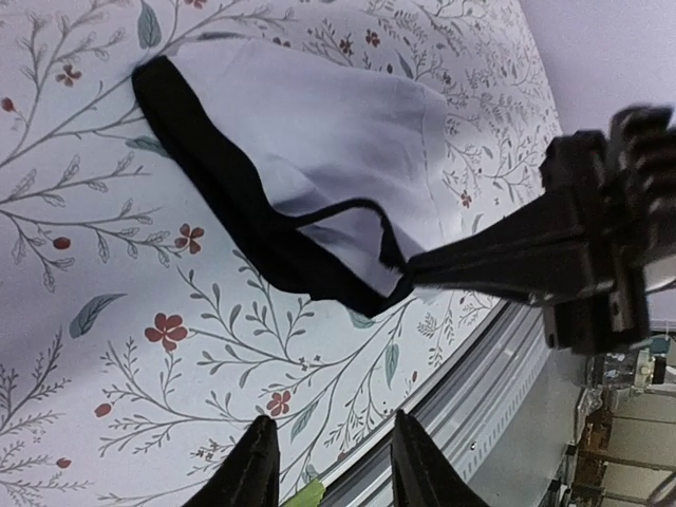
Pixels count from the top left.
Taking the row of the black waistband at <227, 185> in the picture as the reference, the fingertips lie below it.
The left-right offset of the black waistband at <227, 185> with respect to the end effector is 2 inches left.
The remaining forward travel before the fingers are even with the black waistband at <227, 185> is 4 inches.
